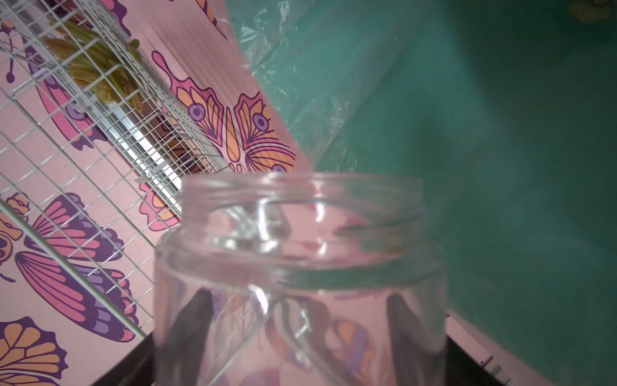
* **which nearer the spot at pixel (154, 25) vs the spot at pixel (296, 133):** spot at pixel (296, 133)
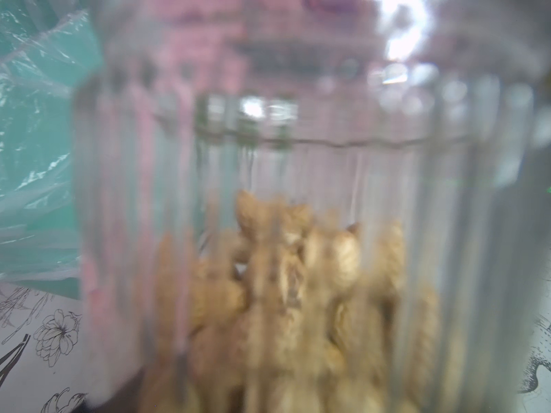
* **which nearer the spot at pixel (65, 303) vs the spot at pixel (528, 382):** spot at pixel (528, 382)
